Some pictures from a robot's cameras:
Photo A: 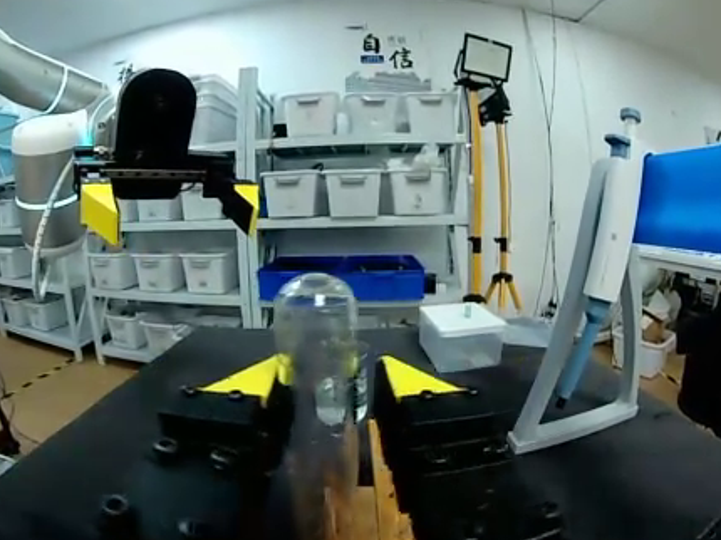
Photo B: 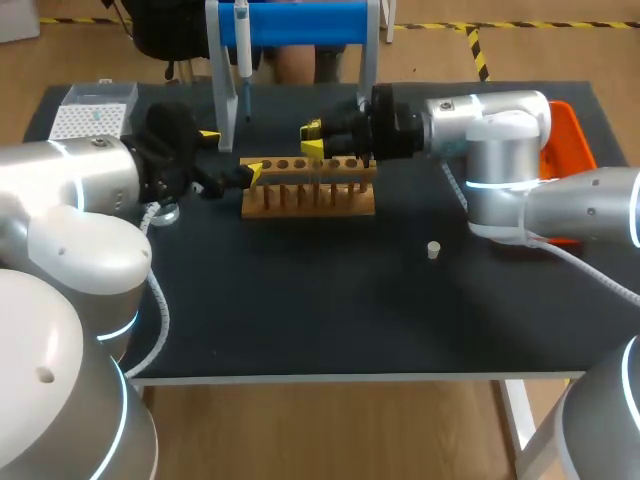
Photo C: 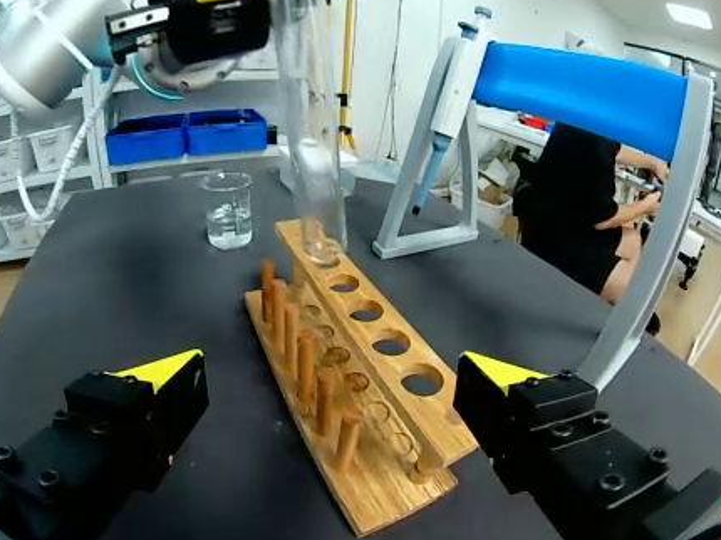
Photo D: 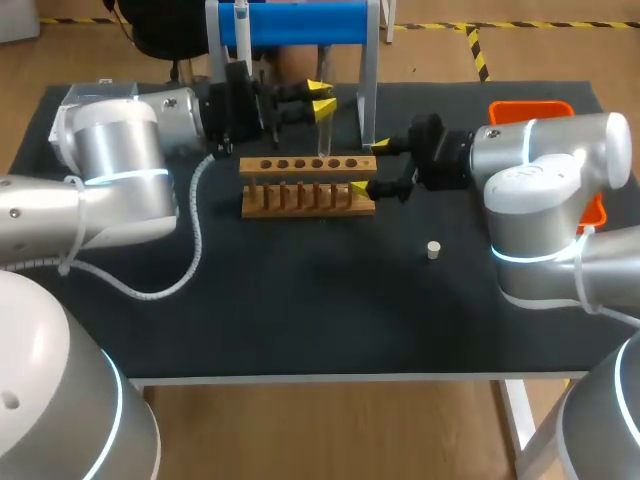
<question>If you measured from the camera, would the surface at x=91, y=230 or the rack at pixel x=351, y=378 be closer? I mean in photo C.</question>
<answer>the rack at pixel x=351, y=378</answer>
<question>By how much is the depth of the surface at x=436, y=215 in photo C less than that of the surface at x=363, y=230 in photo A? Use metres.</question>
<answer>1.75 m</answer>
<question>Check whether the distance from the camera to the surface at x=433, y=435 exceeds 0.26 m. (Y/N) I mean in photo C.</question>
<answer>N</answer>
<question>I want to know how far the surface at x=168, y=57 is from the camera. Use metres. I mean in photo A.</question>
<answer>2.10 m</answer>
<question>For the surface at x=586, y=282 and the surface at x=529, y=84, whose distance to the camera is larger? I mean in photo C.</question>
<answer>the surface at x=586, y=282</answer>
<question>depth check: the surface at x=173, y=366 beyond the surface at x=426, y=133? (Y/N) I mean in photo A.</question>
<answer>N</answer>
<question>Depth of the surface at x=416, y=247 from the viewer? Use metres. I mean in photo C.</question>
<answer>0.45 m</answer>
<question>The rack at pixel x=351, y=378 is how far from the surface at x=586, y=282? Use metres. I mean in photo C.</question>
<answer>1.10 m</answer>
